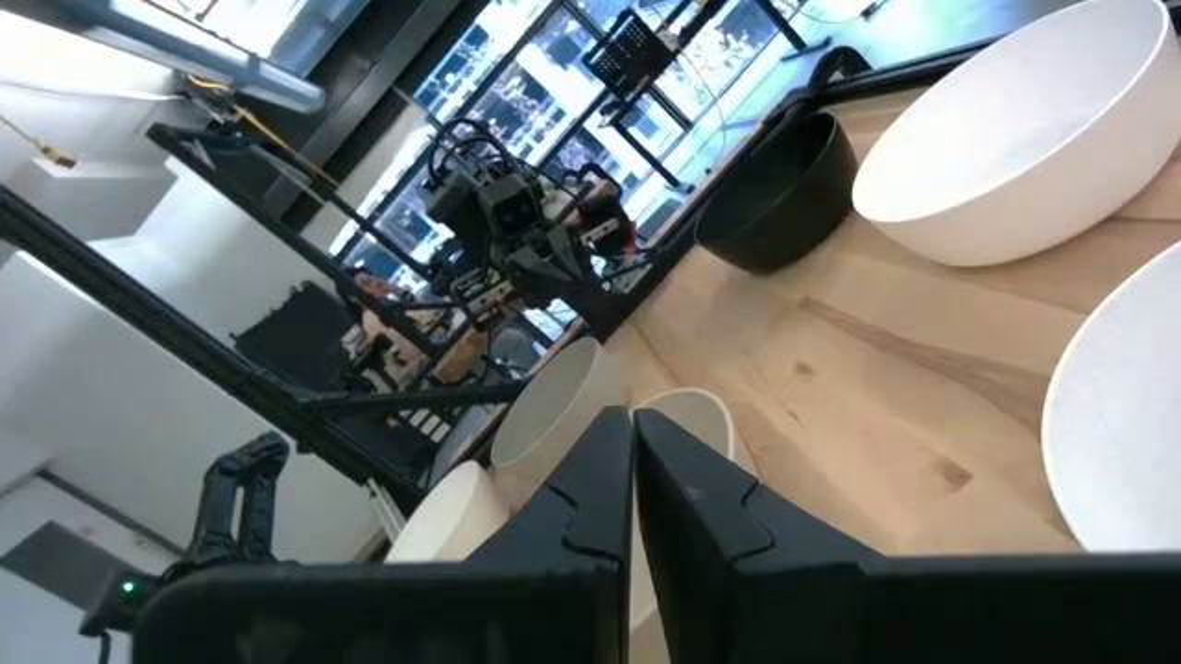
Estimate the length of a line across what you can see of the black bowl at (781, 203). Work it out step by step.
Real size ≈ 13.6 cm
Edge pixels: (716, 253), (848, 143)
Apparent size = √((848 − 716)² + (253 − 143)²) = 172 px
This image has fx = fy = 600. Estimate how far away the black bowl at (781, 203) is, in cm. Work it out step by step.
Distance = focal length × real size ÷ apparent size = 600 × 13.6 ÷ 172 = 47.4 cm
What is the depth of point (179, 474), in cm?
416.6
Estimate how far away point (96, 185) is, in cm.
381.1
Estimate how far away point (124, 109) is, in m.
3.61
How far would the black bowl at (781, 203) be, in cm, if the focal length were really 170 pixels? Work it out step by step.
Distance = focal length × real size ÷ apparent size = 170 × 13.6 ÷ 172 = 13.4 cm
